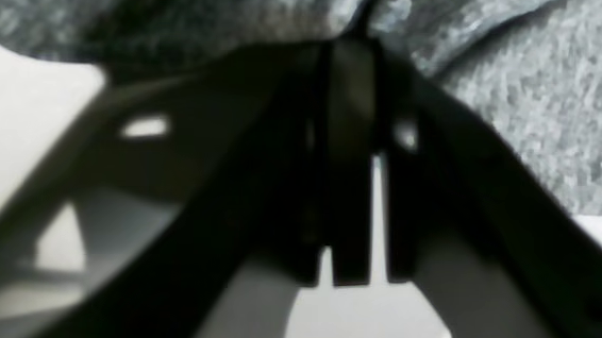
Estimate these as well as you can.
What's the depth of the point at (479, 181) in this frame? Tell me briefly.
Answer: About 2.9 in from the camera.
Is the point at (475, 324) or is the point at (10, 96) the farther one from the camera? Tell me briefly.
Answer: the point at (10, 96)
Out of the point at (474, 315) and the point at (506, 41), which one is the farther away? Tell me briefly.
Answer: The point at (506, 41) sits farther back.
